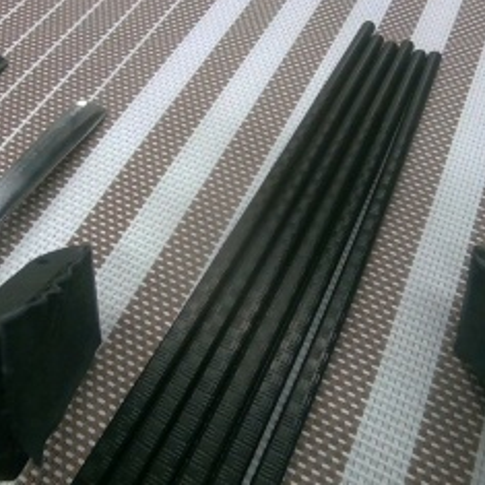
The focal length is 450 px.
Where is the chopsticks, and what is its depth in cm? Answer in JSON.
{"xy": [296, 289], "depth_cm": 10.2}
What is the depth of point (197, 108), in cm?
13.4
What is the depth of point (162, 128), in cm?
13.0
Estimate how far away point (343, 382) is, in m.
0.096
